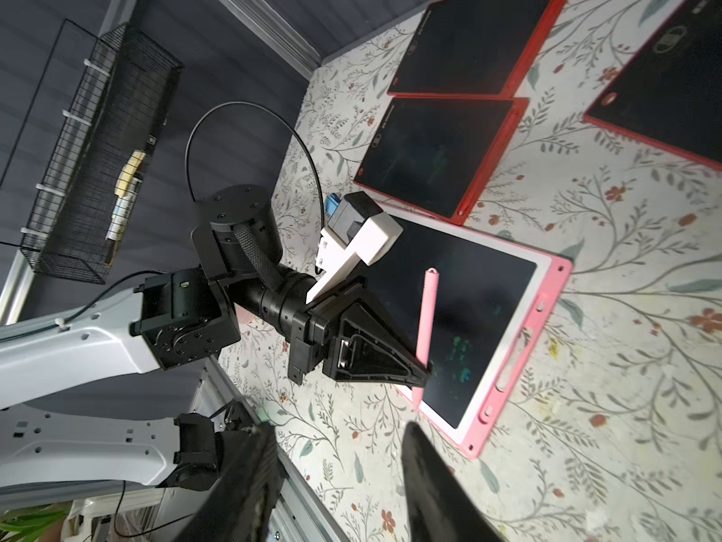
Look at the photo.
### camera distance: the spot at (127, 341) less than the spot at (99, 421)?
Yes.

### camera distance: the spot at (61, 420) less than the spot at (623, 221)?
No.

### camera distance: the spot at (339, 461) less than the spot at (378, 189)?
Yes.

### Work out how far the spot at (153, 462) is from the camera's viewpoint. A rough figure will do. Reply in plain English.
Around 372 mm.

### Find the distance between the spot at (378, 189) and the spot at (153, 462). A rough figure will do. Reply in plain English.
Best guess: 458 mm.

